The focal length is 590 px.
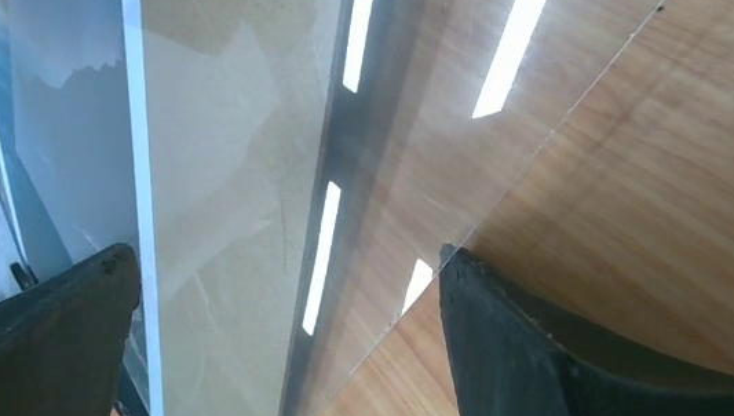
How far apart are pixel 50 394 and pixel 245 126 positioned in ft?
0.363

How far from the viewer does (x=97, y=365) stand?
4.46 inches

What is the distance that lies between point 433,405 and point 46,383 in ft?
0.357

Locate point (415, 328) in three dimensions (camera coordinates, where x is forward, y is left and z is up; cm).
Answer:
(17.1, -1.3, -3.4)

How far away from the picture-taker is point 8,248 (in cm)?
79.4

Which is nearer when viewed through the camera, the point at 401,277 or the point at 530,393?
the point at 530,393

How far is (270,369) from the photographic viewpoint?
223mm

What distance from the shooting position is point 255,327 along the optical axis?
22.2 cm

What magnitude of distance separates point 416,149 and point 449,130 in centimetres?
1.2

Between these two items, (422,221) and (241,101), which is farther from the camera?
(241,101)

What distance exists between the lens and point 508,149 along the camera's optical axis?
5.37 inches

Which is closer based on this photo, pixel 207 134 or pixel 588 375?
pixel 588 375

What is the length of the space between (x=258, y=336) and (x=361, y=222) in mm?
73

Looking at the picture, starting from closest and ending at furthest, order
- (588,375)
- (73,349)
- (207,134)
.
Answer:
(588,375)
(73,349)
(207,134)

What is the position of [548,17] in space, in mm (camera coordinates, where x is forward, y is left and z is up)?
(123, -37, 39)

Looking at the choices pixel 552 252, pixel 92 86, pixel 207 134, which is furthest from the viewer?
pixel 92 86

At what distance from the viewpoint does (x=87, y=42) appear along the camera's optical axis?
0.258 m

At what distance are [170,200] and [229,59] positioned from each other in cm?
8.4

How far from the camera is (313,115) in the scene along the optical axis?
0.532 feet

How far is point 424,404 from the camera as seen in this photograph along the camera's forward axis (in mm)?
173

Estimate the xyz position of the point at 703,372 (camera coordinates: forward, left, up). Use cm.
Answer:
(7.9, -4.2, -2.1)

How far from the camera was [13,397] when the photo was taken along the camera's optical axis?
8.1 centimetres

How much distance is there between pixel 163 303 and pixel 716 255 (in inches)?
9.47
